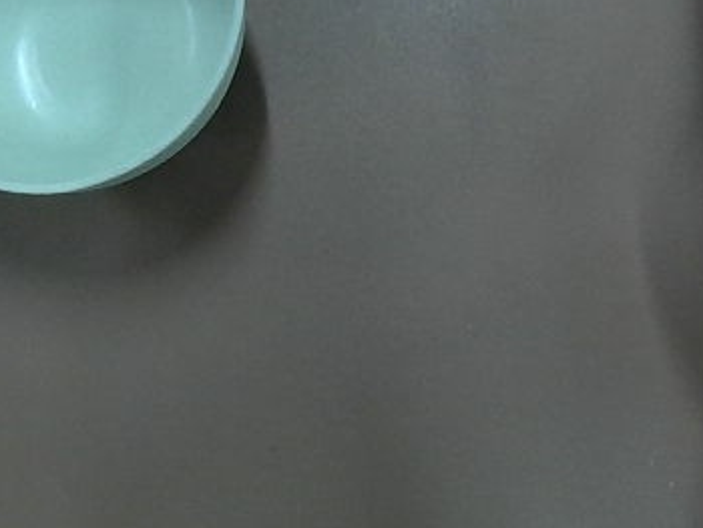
### Please tell me the depth of the surface at column 157, row 153 as seen from the camera.
30.5 centimeters

### Estimate the camera's range to the surface at column 456, row 428.
34.4 centimeters

### How far does the surface at column 310, row 135 lie from the point of view of this shot?
36.1 centimeters

### Estimate how far from the lens the surface at column 673, row 438 is.
33.5 centimeters

